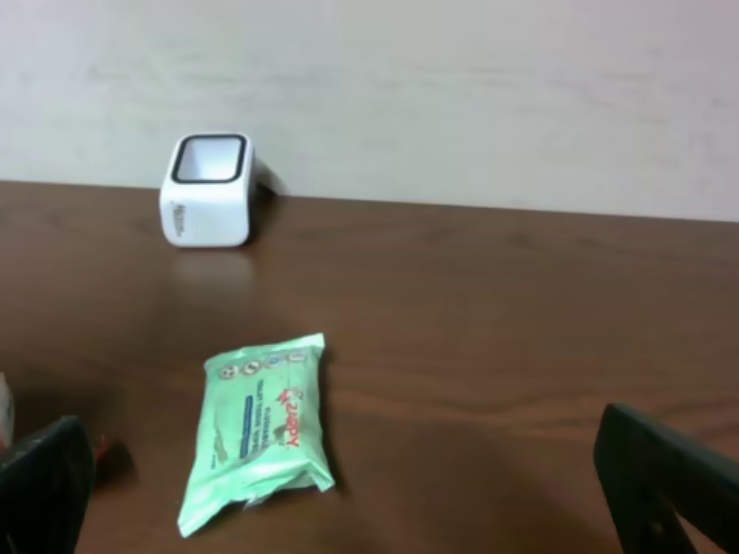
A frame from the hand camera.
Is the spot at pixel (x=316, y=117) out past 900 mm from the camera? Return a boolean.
false
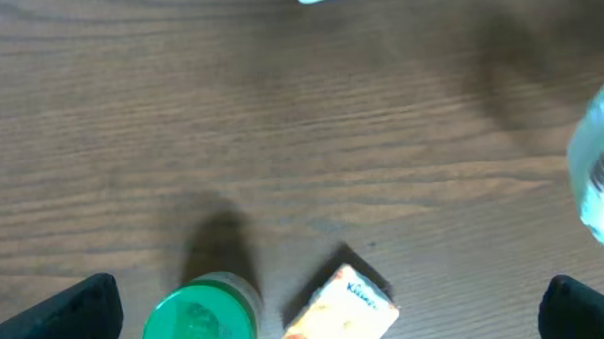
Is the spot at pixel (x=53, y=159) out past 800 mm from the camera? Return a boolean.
false
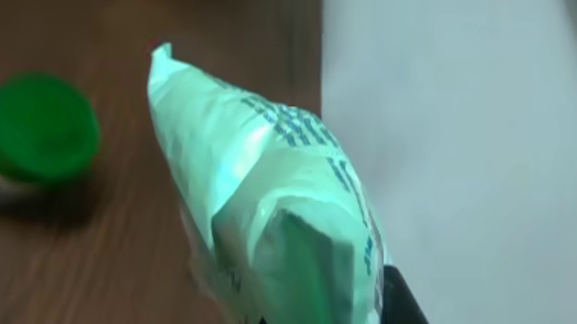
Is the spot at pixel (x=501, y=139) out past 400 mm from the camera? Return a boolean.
true
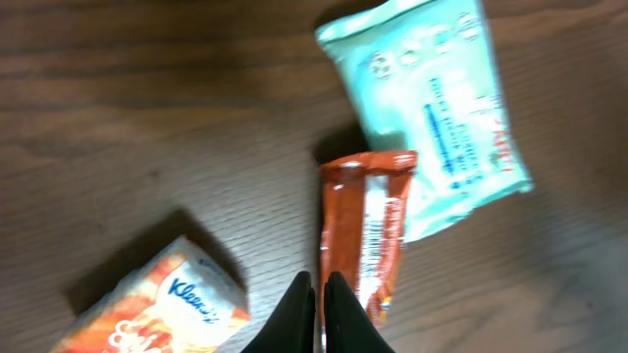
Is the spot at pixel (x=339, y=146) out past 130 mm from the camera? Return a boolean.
true
